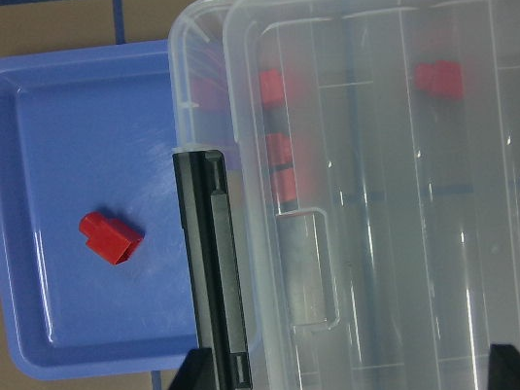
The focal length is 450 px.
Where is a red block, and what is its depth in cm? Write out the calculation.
Pixel: (113, 240)
Opposite edges: (95, 251), (118, 220)
Apparent size = sqrt((118 - 95)**2 + (251 - 220)**2) = 39 px
Physical size ~ 3.8 cm
Depth = focal length * physical size / apparent size = 450 * 3.8 / 39 = 43.8 cm
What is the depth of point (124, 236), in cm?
45.7
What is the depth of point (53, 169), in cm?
47.8
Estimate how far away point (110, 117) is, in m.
0.474
